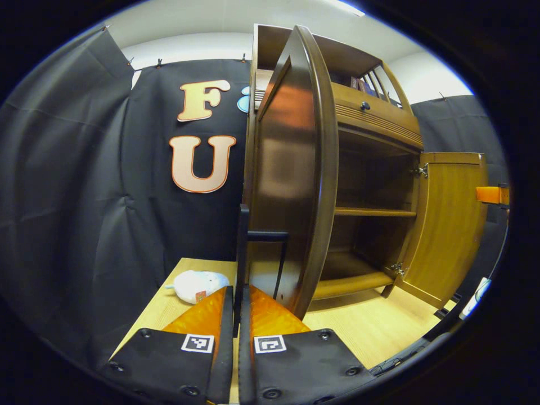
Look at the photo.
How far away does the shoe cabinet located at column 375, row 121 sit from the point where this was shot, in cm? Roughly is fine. 38 cm
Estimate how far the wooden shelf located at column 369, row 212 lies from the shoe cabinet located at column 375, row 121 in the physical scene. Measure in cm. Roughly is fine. 28 cm
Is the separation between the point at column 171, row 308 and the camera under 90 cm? yes
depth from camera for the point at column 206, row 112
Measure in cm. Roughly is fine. 76 cm
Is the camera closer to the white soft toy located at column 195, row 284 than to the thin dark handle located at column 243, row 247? no
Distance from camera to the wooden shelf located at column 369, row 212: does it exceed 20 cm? yes
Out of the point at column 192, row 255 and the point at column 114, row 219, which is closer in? the point at column 114, row 219
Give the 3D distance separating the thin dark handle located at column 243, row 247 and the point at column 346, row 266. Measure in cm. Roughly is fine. 69 cm
